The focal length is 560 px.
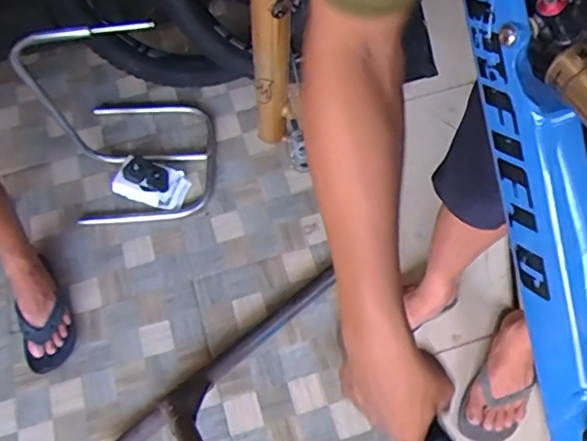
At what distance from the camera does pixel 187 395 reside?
39.94 inches

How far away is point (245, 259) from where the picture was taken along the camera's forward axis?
123.8 centimetres

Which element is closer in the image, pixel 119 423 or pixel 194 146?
pixel 119 423

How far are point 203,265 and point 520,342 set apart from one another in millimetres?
653

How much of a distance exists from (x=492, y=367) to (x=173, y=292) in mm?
657

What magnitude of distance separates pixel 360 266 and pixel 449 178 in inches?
18.34

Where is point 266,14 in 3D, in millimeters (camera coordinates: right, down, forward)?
(-31, -236, 639)

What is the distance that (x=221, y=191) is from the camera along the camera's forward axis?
1.295 meters

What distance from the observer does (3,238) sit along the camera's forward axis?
100.0cm

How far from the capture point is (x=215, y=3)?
1482 millimetres

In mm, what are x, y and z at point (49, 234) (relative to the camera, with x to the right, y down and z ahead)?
(-562, 32, 1284)

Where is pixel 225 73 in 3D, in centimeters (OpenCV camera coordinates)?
(-16.5, -35.6, 136.0)

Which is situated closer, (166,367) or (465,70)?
(166,367)

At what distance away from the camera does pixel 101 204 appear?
1296 mm

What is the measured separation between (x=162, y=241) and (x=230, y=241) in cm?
15.0

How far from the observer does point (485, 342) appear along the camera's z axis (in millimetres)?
1140

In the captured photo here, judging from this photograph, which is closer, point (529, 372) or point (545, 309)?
point (545, 309)

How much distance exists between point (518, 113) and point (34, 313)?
104.3 cm

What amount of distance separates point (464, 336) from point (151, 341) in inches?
25.31

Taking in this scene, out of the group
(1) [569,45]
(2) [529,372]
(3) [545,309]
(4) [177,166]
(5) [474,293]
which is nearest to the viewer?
(1) [569,45]

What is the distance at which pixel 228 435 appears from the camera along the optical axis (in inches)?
42.81

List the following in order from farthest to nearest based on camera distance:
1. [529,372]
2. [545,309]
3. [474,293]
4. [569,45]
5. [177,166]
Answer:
[177,166] → [474,293] → [529,372] → [545,309] → [569,45]

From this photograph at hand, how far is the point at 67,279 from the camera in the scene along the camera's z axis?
1241 millimetres
